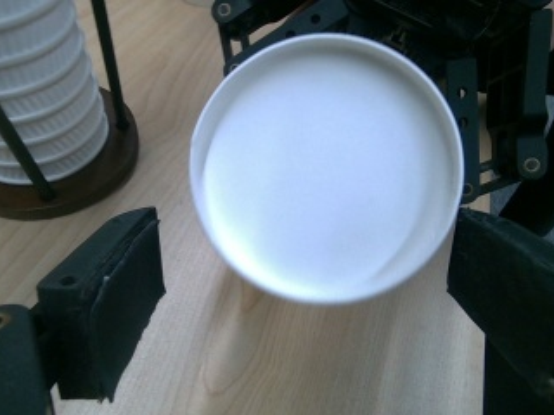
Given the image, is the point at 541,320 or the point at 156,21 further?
the point at 156,21

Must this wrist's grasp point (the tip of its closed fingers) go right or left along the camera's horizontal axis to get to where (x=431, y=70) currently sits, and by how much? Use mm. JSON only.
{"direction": "right", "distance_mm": 49}

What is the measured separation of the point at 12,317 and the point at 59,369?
13 millimetres

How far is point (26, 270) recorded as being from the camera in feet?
0.619

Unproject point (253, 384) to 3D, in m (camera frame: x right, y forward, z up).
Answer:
(-0.011, 0.177, -0.084)

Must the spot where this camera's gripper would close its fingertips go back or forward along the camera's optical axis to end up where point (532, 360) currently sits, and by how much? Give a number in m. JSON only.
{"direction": "back", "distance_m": 0.043}

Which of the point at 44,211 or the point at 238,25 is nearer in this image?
the point at 238,25

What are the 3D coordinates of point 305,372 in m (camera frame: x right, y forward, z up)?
(0.014, 0.185, -0.081)

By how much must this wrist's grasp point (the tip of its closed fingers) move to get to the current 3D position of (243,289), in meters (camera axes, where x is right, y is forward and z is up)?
(-0.024, 0.089, -0.037)

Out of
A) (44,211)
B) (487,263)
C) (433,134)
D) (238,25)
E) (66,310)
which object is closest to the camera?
(66,310)

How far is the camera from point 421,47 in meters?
0.133

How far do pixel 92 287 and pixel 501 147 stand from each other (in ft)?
0.440

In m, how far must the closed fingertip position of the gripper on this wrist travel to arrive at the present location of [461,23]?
0.089

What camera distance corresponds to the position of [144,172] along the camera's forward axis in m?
0.236

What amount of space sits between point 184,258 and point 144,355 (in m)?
0.054

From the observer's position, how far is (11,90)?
0.156 m

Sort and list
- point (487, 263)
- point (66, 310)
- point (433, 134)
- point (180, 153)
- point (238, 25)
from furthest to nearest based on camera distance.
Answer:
point (180, 153) > point (238, 25) > point (433, 134) > point (487, 263) > point (66, 310)

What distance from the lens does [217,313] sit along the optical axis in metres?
0.193

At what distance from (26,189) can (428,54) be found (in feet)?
0.682

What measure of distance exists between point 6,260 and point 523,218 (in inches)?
19.04

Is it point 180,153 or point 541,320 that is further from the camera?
point 180,153

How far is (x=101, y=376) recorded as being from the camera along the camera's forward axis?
2.69 inches

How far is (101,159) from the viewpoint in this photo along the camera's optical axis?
0.221m

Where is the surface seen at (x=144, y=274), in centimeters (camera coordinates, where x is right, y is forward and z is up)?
(-3.2, 8.9, -1.6)

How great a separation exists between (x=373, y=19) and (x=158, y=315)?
0.163m

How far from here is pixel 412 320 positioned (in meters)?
0.209

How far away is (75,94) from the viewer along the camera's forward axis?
0.183m
